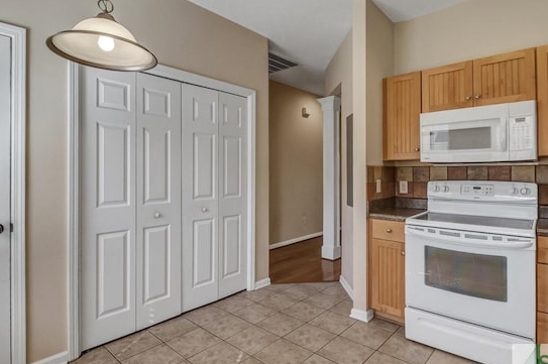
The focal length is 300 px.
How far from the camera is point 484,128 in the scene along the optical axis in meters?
2.22

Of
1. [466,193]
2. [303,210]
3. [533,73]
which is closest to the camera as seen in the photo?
[533,73]

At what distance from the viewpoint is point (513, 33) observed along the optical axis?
2296 millimetres

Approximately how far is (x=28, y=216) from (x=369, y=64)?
2.81 meters

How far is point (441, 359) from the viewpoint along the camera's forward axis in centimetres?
208

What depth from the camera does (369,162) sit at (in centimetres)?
263

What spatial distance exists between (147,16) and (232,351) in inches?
108

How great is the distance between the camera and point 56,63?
2109mm

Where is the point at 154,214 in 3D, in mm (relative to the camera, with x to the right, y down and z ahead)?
(-1005, 271, 2626)

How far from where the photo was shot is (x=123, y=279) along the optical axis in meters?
2.46

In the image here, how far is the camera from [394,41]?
9.67 ft

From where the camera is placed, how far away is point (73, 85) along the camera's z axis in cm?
215

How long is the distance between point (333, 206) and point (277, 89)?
2.24 m

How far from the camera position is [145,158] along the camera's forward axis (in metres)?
2.55

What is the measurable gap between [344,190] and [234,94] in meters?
1.68

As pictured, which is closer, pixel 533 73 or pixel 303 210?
pixel 533 73

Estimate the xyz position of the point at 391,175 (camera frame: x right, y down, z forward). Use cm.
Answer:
(121, -6, 301)

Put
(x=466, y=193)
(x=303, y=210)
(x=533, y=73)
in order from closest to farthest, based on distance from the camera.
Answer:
(x=533, y=73), (x=466, y=193), (x=303, y=210)

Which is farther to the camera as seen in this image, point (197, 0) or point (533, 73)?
point (197, 0)

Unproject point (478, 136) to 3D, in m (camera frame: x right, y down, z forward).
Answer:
(1.62, -0.36, 2.25)

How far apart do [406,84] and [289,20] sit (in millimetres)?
1355

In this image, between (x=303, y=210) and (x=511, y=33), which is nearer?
(x=511, y=33)

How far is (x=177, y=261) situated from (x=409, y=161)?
2434mm
